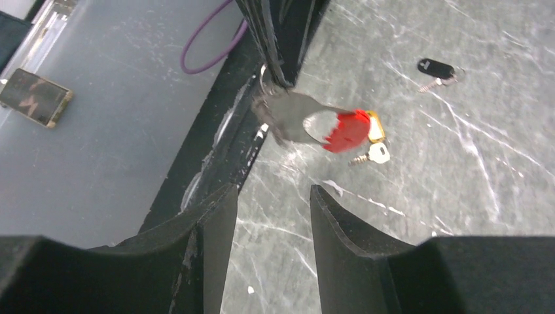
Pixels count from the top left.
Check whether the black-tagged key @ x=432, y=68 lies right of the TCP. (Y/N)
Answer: Y.
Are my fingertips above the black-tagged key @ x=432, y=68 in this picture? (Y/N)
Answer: N.
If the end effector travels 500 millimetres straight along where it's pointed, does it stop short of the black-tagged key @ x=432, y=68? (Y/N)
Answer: N.
